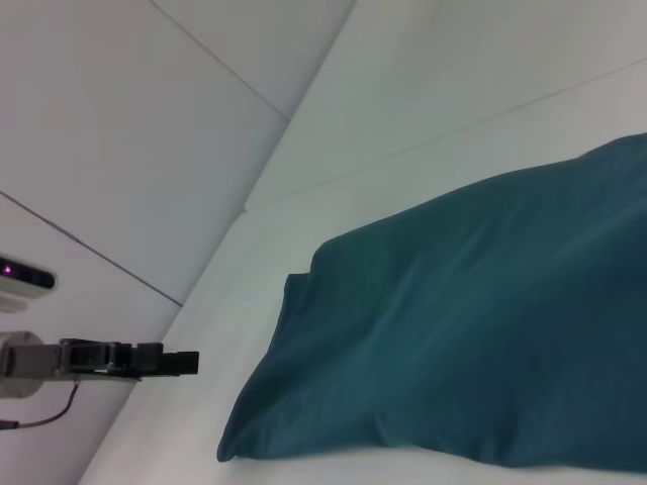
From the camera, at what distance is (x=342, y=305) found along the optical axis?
0.556 m

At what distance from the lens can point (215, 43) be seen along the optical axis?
1.058 m

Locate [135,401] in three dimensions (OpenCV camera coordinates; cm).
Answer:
(-27.6, 22.3, 88.0)

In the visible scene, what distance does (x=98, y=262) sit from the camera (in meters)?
0.924

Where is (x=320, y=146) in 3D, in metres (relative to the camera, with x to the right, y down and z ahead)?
(-0.013, -0.147, 0.903)

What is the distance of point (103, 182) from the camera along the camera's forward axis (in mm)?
937

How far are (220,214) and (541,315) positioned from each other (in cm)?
74.2

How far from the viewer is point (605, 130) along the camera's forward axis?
1.459 feet

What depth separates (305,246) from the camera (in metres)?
0.733

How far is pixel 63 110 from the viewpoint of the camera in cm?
91.5

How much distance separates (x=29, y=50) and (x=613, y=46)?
0.784m

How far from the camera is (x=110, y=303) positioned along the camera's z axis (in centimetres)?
92.8

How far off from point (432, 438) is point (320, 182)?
0.491 meters

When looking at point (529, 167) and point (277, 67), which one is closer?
point (529, 167)

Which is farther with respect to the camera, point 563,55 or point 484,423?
point 563,55

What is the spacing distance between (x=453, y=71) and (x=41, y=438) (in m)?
0.733

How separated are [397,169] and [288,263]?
180mm

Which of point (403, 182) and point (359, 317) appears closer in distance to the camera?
point (359, 317)

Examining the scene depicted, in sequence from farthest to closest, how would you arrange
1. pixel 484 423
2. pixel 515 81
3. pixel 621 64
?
pixel 515 81, pixel 621 64, pixel 484 423

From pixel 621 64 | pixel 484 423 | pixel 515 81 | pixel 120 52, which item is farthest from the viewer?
pixel 120 52

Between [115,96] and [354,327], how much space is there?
647 mm

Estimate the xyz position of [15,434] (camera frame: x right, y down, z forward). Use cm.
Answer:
(-42.9, 25.9, 84.5)

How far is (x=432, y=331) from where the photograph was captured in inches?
16.92
